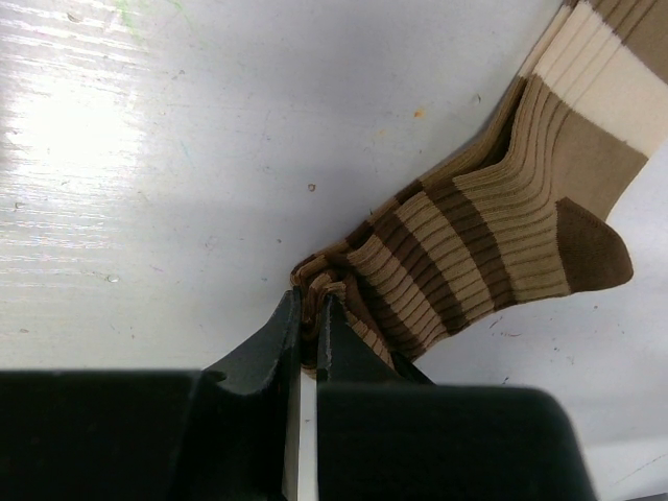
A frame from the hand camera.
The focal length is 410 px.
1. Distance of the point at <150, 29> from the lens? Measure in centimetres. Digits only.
11
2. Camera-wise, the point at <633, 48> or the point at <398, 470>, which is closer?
point at <398, 470>
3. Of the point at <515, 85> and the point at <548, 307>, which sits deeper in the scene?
point at <548, 307>
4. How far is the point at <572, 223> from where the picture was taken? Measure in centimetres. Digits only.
16
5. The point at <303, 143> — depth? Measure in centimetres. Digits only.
13
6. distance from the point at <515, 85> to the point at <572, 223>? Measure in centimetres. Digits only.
6
